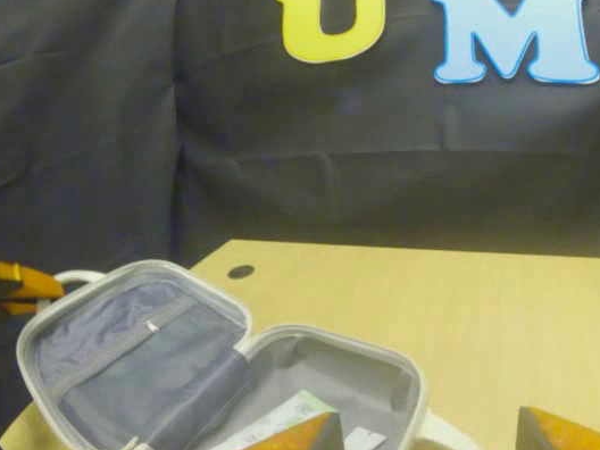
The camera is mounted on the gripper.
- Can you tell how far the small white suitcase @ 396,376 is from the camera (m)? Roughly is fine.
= 0.32
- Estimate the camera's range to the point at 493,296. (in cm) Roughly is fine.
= 48
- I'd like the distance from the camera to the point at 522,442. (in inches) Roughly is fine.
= 4
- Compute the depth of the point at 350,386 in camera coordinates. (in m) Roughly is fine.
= 0.37
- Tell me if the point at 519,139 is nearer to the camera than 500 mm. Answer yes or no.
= No.
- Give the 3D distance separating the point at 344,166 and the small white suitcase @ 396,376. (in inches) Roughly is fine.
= 25
